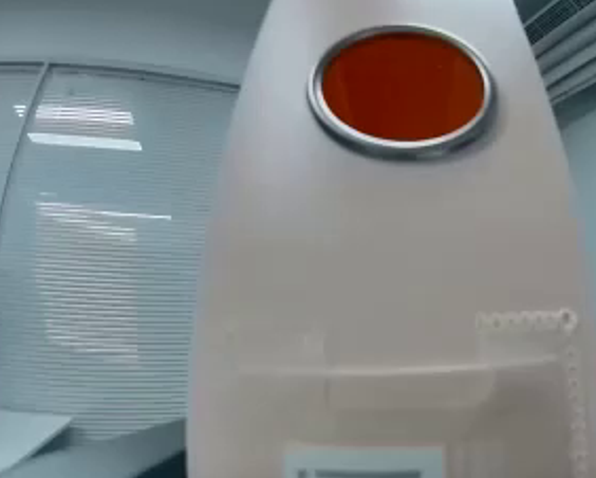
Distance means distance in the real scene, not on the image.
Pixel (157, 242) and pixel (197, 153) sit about 0.5 metres from each other.
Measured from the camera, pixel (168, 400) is 1.3 metres away.
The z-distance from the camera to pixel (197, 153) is 1.6 metres.
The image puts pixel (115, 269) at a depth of 1.4 metres.
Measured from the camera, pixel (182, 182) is 1.5 metres away.
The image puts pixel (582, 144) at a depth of 1.9 metres.
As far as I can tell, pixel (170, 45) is 1.7 metres from the camera.
